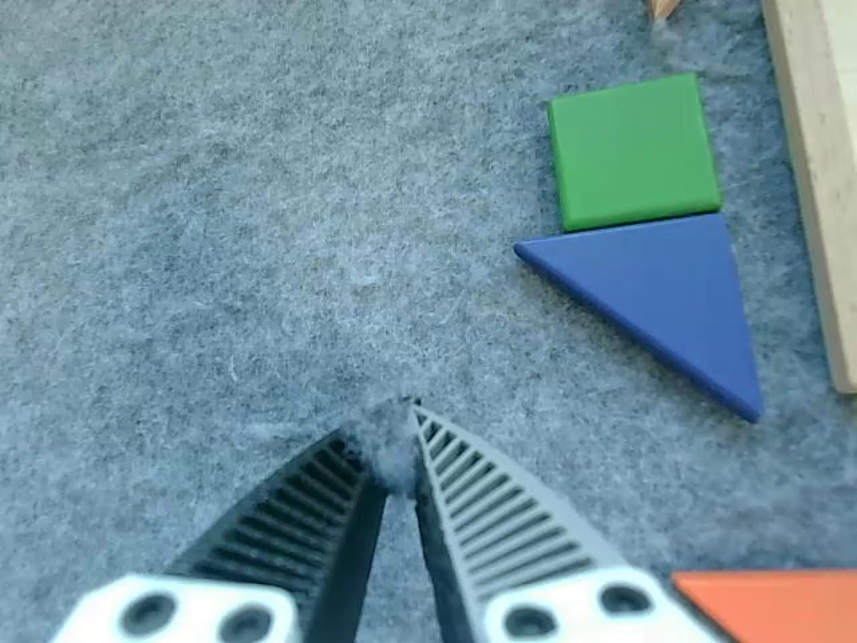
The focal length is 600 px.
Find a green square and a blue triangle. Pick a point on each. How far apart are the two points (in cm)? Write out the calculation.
Green square: pixel (632, 148), depth ≈ 14.0 cm
Blue triangle: pixel (662, 277), depth ≈ 13.3 cm
Gap in the image plane ≈ 3.1 cm
Depth gap = 14.0 - 13.3 = 0.7 cm
Distance = √(gap in the image plane² + depth gap²) = √(3.1² + 0.7²) = 3.2 cm
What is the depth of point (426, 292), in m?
0.156
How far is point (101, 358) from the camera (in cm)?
17.7
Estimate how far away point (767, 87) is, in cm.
14.6
